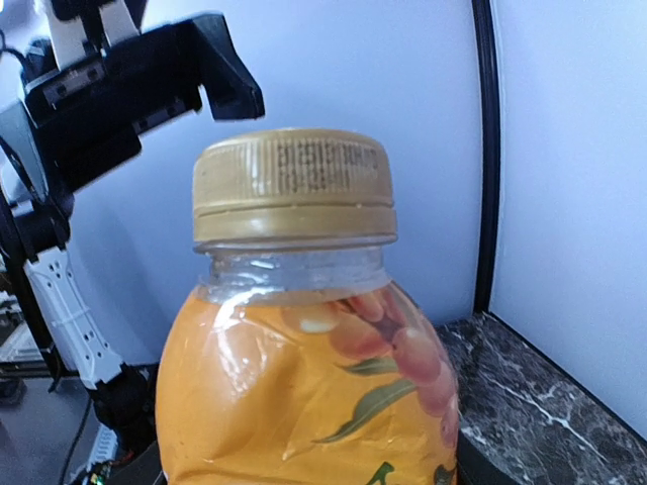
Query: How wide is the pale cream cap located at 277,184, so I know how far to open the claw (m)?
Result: Approximately 0.021 m.
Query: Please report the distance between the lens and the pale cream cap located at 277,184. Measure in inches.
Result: The pale cream cap located at 277,184 sits about 2.5 in away.
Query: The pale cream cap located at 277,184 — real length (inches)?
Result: Estimated 1.7 in.
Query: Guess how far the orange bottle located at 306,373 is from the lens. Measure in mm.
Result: Roughly 59 mm.
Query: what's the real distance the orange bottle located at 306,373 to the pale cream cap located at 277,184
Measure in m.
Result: approx 0.035 m
